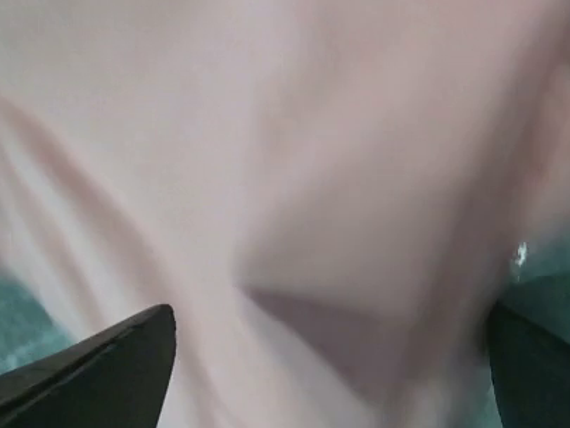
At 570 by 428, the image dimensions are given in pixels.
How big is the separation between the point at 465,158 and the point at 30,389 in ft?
0.31

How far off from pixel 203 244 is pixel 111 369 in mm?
66

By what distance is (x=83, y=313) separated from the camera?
8.63 inches

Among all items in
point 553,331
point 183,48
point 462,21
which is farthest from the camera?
point 183,48

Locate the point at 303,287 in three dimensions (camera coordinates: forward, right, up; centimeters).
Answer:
(15.7, 0.5, -2.1)

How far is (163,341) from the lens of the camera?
0.14 meters

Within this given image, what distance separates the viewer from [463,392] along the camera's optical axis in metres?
0.15

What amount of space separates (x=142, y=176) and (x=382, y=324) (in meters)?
0.09

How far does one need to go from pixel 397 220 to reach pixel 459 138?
2.5cm

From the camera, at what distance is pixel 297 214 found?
0.15 meters

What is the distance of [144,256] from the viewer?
19.4cm

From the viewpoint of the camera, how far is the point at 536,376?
0.340ft

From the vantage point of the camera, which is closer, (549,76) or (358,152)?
(549,76)

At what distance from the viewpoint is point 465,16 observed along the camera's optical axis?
113mm

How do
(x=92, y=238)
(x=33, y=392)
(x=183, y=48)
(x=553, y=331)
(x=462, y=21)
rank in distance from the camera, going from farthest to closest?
(x=92, y=238) → (x=183, y=48) → (x=553, y=331) → (x=462, y=21) → (x=33, y=392)

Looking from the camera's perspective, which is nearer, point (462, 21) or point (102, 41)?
point (462, 21)

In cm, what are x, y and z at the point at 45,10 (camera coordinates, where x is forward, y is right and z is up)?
(18.2, -7.3, 6.2)

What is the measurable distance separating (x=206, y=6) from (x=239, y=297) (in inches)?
3.27

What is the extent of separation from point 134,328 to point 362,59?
8.1 centimetres

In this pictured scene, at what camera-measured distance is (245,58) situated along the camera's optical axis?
0.493ft

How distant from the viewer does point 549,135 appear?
112 millimetres

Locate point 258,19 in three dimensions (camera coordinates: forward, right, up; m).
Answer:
(0.145, -0.006, 0.049)
